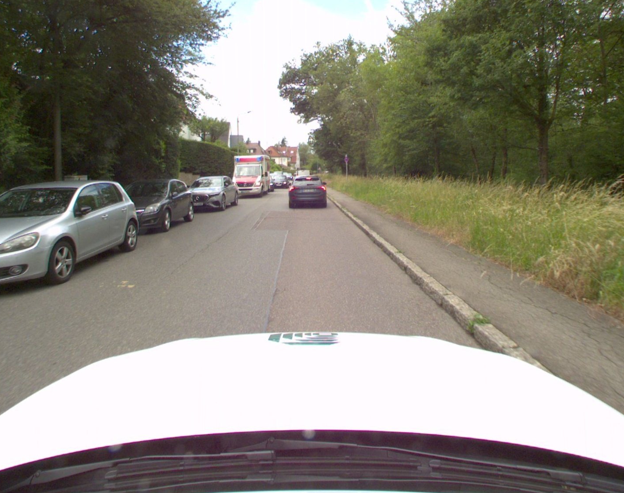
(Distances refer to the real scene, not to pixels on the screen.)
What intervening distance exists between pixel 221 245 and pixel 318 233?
2908mm

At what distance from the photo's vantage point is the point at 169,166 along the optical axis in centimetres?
2107

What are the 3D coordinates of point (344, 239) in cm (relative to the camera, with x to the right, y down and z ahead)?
(75, -20, 1001)

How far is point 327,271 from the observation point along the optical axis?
267 inches

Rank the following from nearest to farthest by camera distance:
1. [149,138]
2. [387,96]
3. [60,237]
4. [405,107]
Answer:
[60,237] → [149,138] → [405,107] → [387,96]

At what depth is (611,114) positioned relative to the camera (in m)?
10.8

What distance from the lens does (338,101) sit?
4261 cm

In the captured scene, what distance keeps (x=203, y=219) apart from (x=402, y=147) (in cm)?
1813

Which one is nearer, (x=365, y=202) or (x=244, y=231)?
(x=244, y=231)

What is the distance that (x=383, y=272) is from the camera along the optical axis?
6790 millimetres

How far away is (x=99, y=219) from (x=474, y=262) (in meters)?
6.24

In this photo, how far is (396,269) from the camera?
7.06 m

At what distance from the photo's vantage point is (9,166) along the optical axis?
9681 mm

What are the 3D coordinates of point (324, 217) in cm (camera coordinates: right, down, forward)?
(40, -102, 1490)

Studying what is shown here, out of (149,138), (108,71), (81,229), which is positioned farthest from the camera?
(149,138)

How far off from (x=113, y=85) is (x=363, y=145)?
3126cm

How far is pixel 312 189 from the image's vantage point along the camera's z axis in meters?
18.2

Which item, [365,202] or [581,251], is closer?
[581,251]

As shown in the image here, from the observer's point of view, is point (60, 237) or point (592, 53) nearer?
point (60, 237)

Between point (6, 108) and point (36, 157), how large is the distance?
2406 millimetres

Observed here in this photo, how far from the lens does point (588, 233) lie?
18.1ft

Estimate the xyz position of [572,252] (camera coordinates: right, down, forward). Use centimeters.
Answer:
(313, 5, 535)

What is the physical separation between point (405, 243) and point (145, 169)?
14153 millimetres
